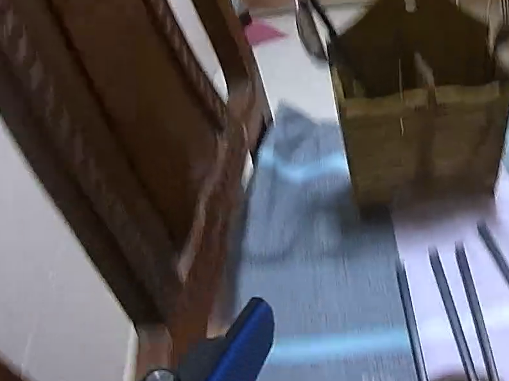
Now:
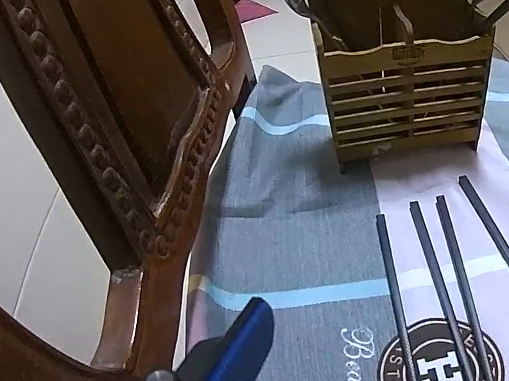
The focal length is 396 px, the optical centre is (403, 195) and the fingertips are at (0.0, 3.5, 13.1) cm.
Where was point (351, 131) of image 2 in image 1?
[370, 179]
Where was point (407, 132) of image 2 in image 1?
[427, 179]
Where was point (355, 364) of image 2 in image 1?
out of view
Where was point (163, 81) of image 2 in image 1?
[178, 126]
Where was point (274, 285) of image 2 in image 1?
[294, 335]
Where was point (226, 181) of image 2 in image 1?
[245, 230]
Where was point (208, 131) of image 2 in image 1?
[226, 177]
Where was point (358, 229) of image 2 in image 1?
[378, 279]
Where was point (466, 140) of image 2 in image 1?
[484, 186]
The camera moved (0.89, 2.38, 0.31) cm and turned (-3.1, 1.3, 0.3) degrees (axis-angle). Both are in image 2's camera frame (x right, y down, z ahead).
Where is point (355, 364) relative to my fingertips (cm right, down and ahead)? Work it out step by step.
In image 1: out of view, so can't triangulate
Depth ≈ 24.5 cm
Right of the camera ≈ -3.2 cm
Down from the camera ≈ 11.2 cm
Offset = (right, down, depth) − fingertips = (-3.2, 11.2, 24.5) − (0.0, 3.5, 13.1) = (-3.2, 7.7, 11.4) cm
If I closed now, would that point be between the fingertips? no
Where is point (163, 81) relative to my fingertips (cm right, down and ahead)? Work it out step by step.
In image 1: (178, 126)
Lens distortion: too large to triangulate
Depth ≈ 23.0 cm
Right of the camera ≈ -16.7 cm
Down from the camera ≈ -7.9 cm
Offset = (right, down, depth) − fingertips = (-16.7, -7.9, 23.0) − (0.0, 3.5, 13.1) = (-16.7, -11.4, 9.9) cm
If I closed now, would that point be between the fingertips? no
